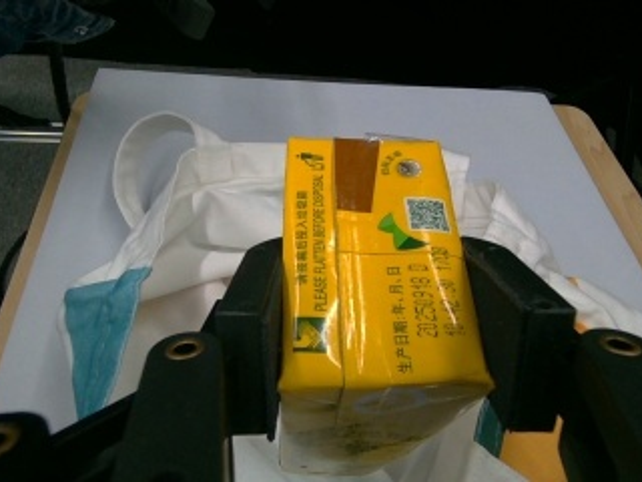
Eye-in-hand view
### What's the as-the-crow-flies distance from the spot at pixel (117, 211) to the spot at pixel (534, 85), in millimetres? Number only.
1307

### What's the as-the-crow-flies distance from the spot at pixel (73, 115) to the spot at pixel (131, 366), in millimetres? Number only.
302

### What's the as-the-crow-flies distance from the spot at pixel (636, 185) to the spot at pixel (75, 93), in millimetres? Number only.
1858

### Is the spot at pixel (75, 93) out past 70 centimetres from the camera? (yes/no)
Yes.

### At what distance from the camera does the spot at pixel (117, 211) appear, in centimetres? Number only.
36

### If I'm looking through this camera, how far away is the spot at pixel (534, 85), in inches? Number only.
51

